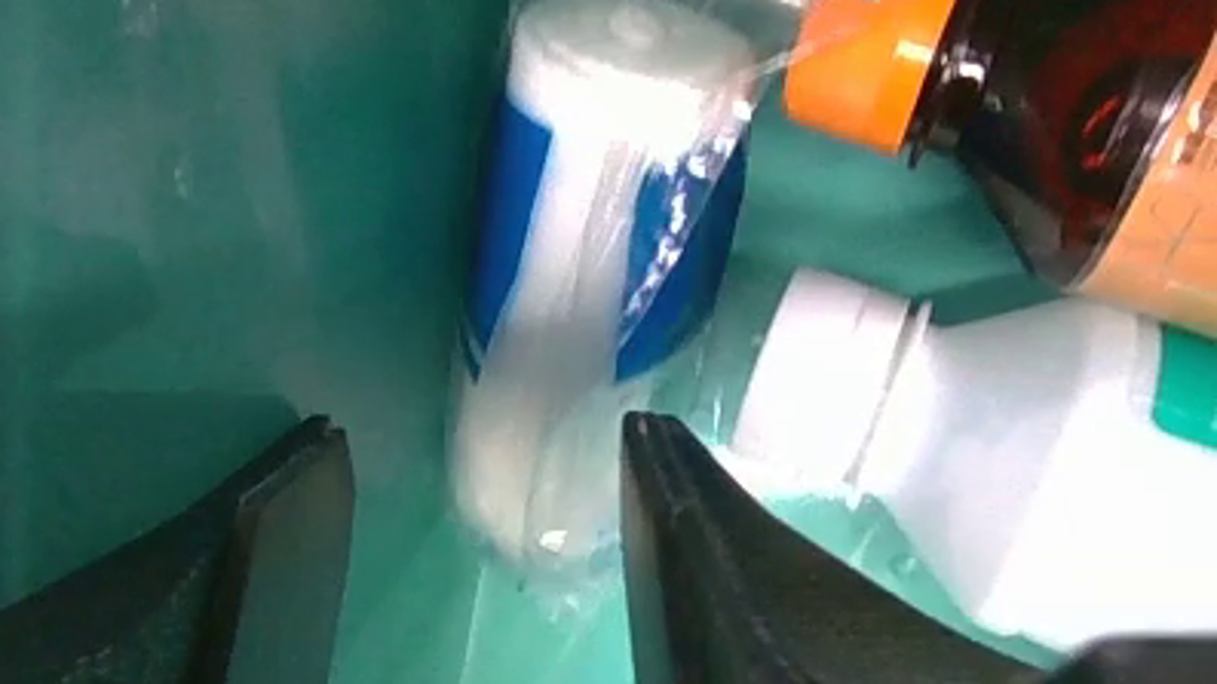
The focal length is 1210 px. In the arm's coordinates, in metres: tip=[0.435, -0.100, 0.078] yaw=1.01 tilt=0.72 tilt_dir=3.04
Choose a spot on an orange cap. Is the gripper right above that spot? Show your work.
Orange cap: at (875, 26)
Spot straight below the gripper: (530, 399)
Error right in the image: about 0.043 m
Error up in the image: about 0.050 m
Image right, in the arm's axes = (cos(yaw), sin(yaw)) = (cos(1.01), sin(1.01)) = (0.532, 0.847)
Image up, in the arm's axes = (-sin(yaw), cos(yaw)) = (-0.847, 0.532)
Move = error right * image right + error up * image up = 0.043 * (0.532, 0.847) + 0.050 * (-0.847, 0.532) = (-0.019, 0.063) m
New position = tip + move = (0.435, -0.100) + (-0.019, 0.063) = (0.416, -0.037) m
Length of the move = sqrt((-0.019)^2 + 0.063^2) = 0.066 m
Lined up (within 0.02 m)? 0.066 >= 0.02, so no
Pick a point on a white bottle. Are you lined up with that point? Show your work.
White bottle: at (1092, 470)
Spot straight below the gripper: (530, 399)
Error right in the image: about 0.070 m
Error up in the image: about 0.001 m
Image right, in the arm's axes = (cos(yaw), sin(yaw)) = (cos(1.01), sin(1.01)) = (0.532, 0.847)
Image up, in the arm's axes = (-sin(yaw), cos(yaw)) = (-0.847, 0.532)
Move = error right * image right + error up * image up = 0.070 * (0.532, 0.847) + 0.001 * (-0.847, 0.532) = (0.036, 0.060) m
New position = tip + move = (0.435, -0.100) + (0.036, 0.060) = (0.471, -0.040) m
Length of the move = sqrt(0.036^2 + 0.060^2) = 0.070 m
Lined up (within 0.02 m)? 0.070 >= 0.02, so no
